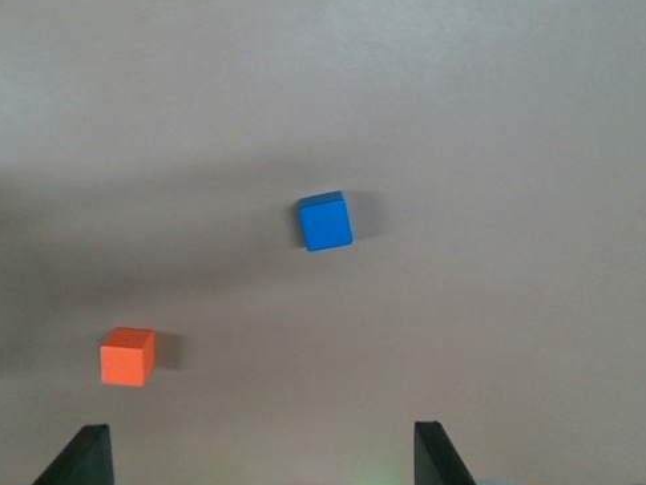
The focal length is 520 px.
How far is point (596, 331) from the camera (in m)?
0.620
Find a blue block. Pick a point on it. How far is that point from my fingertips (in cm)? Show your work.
Where the fingertips would meet: pixel (263, 431), depth ≈ 16.4 cm
Blue block: pixel (324, 218), depth ≈ 53.9 cm
Forward = object depth − fingertip depth = 53.9 − 16.4 = 37.5 cm
Right of the fingertips ≈ 4.0 cm
Down from the fingertips ≈ -8.6 cm
Total distance = √(forward² + right² + down²) = √(37.5² + 4.0² + (-8.6)²) = 38.7 cm
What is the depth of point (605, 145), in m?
0.555
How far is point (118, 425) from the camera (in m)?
0.682
